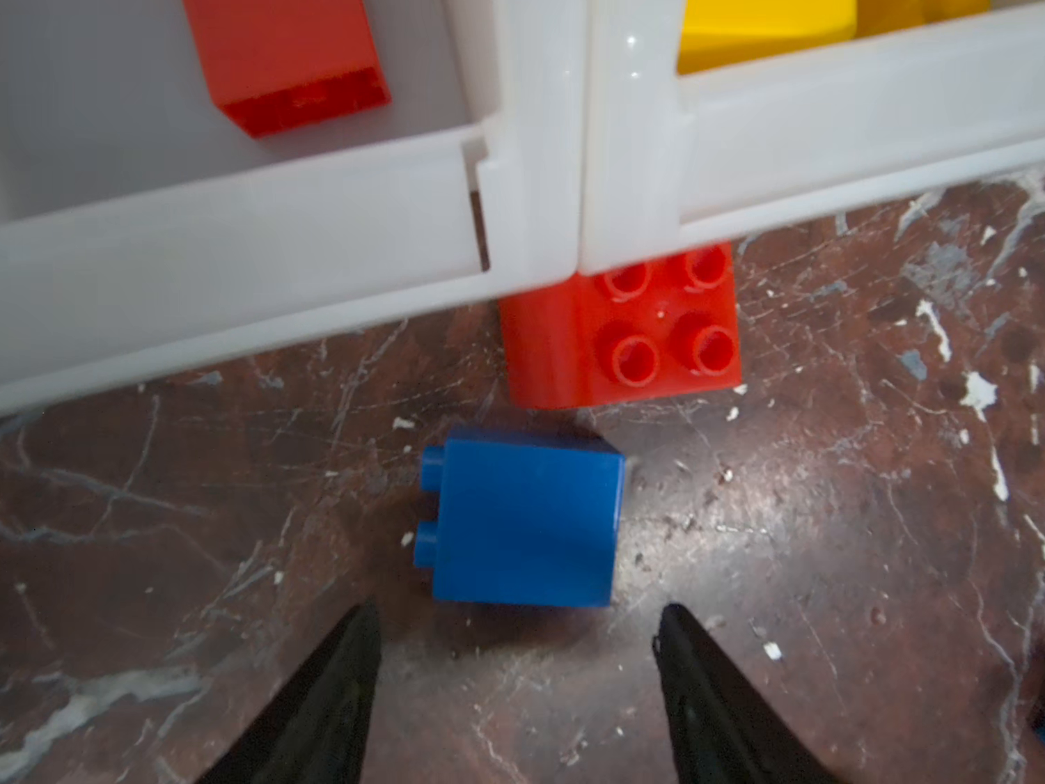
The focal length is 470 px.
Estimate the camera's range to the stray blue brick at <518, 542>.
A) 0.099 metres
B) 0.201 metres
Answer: A) 0.099 metres
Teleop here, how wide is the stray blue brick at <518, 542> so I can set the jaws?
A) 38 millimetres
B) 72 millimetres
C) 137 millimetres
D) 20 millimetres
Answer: A) 38 millimetres
